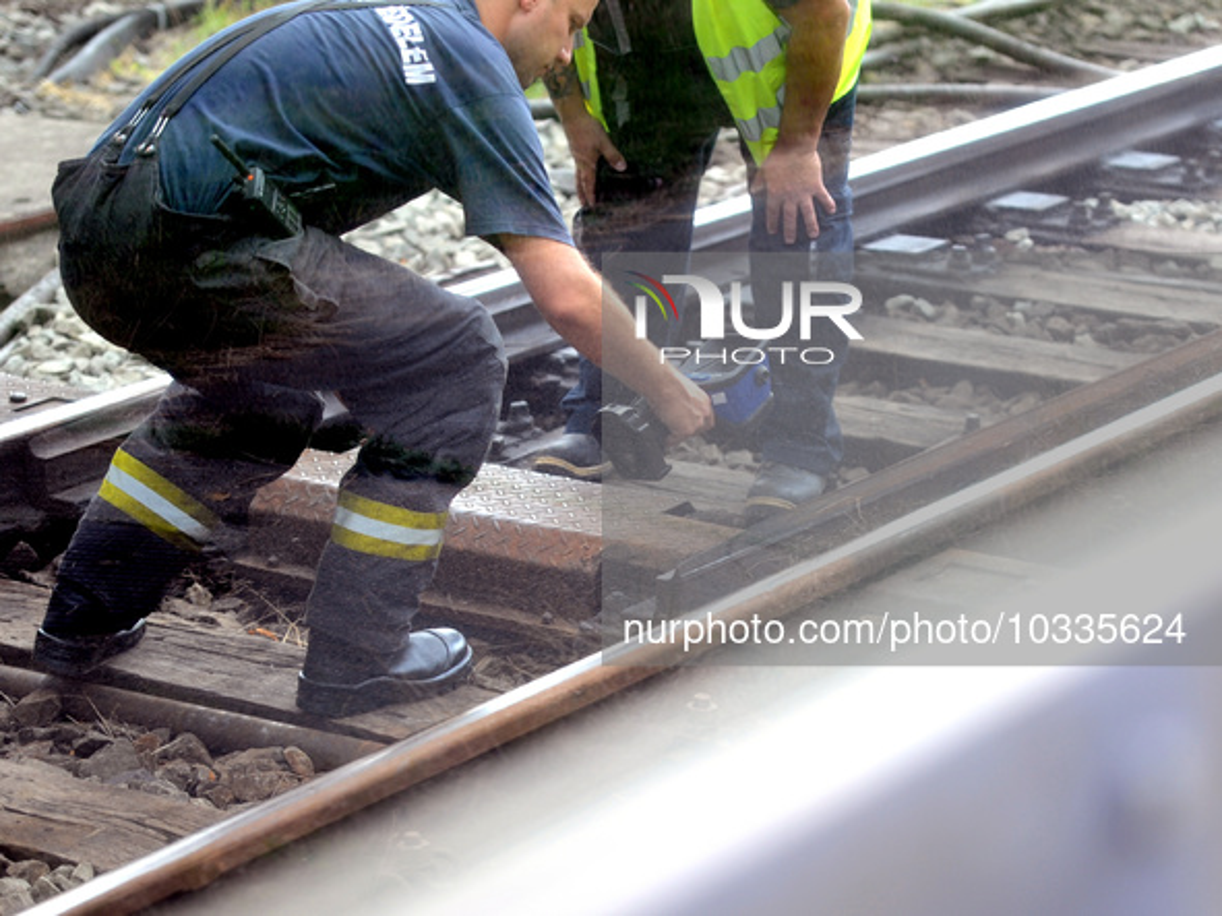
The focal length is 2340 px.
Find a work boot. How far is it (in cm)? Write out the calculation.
Pixel: (379, 675)
Edges: (298, 687), (470, 658)
Size in the image = √((470 - 298)² + (687 - 658)²) = 174 px
Actual size ≈ 30.0 cm
Depth = focal length × actual size / size in the image = 2340 × 30.0 / 174 = 403.4 cm
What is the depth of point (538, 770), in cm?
308.7
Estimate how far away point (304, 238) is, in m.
3.856
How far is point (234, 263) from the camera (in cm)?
381.2
